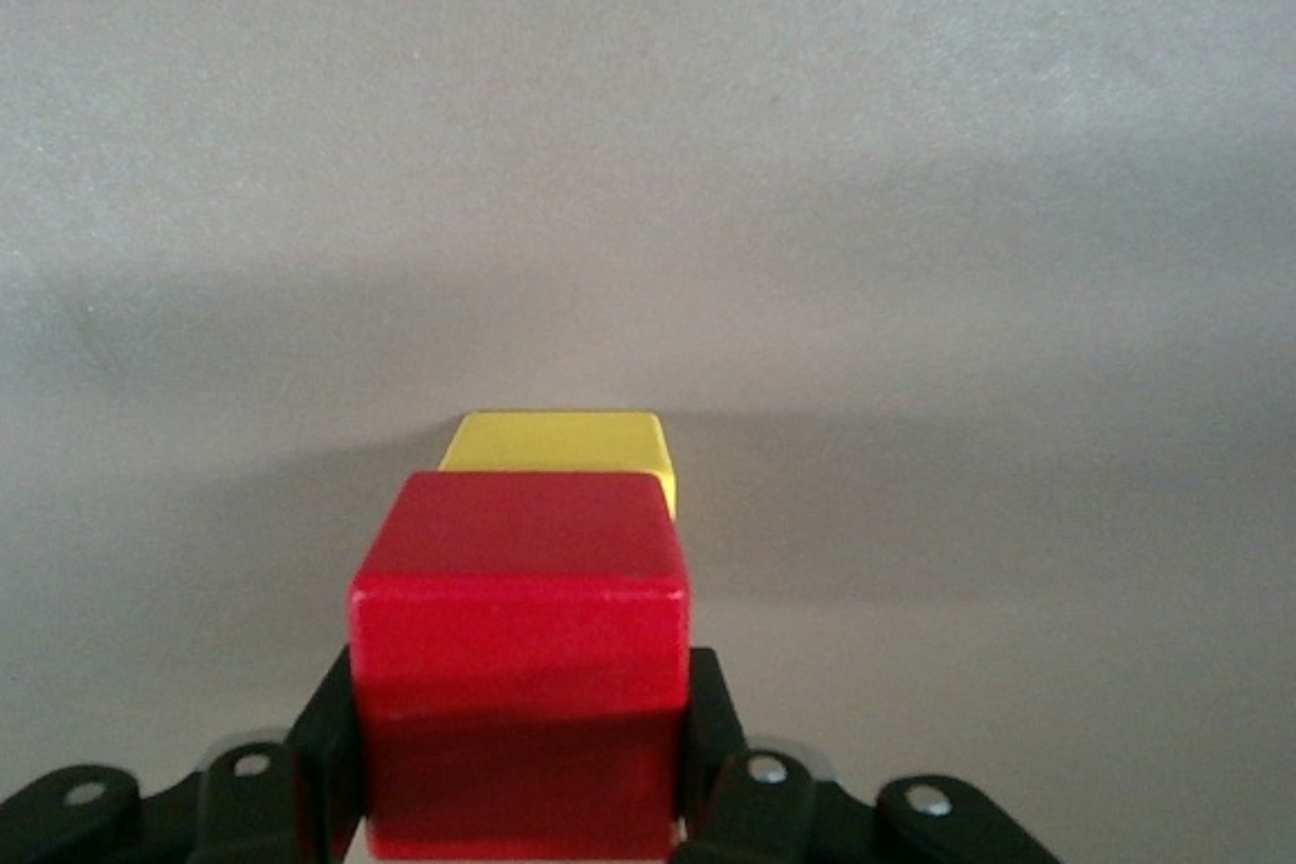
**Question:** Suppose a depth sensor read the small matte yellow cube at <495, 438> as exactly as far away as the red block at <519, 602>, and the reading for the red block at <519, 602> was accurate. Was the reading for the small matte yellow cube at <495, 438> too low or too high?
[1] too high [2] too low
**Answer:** [2]

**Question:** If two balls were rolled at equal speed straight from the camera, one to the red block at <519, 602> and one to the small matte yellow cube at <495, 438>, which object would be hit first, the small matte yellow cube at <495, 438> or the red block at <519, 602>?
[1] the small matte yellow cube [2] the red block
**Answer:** [2]

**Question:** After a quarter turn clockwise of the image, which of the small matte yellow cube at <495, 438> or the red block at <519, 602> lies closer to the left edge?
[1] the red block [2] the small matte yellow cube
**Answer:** [1]

